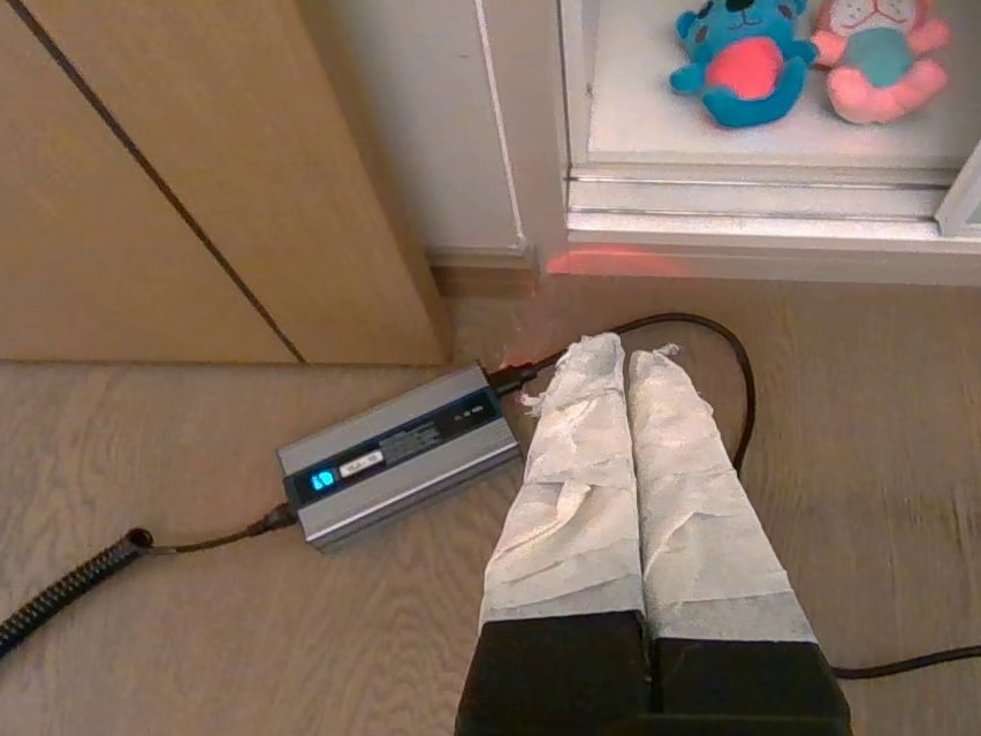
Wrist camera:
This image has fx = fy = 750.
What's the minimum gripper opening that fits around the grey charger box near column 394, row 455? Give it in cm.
Around 11 centimetres, I'd say.

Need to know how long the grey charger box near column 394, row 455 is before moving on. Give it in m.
Approximately 0.23 metres.

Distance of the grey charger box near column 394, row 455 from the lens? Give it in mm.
Depth: 750 millimetres.

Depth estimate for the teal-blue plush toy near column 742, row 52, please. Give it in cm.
It's roughly 79 centimetres from the lens.

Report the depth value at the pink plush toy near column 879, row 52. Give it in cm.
79 centimetres or so.

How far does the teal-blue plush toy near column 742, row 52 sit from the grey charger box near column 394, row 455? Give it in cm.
About 56 centimetres apart.

